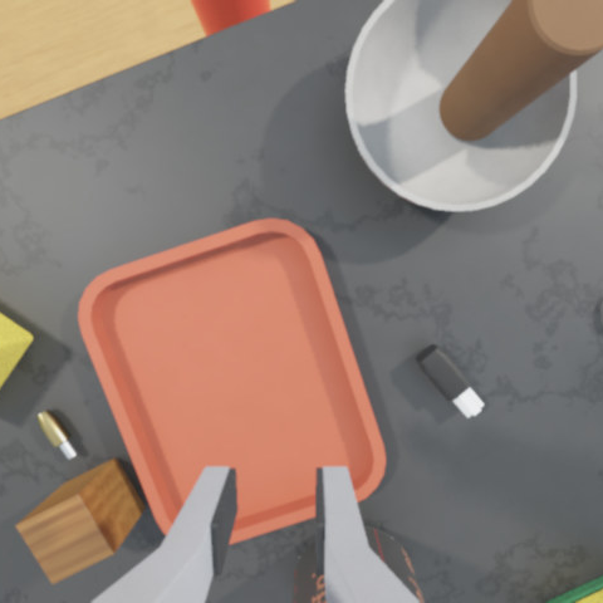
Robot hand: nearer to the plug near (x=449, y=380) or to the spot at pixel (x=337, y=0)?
That would be the plug near (x=449, y=380).

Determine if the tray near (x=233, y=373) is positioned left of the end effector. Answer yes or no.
Yes

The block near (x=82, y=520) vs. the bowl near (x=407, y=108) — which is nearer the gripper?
The block, it's closer.

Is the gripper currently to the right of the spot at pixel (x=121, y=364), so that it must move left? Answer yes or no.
Yes

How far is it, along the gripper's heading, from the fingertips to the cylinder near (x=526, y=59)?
Estimated 4.4 cm.

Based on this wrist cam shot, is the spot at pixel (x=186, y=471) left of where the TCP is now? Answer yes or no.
Yes

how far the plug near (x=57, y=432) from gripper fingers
That's about 16.8 cm.

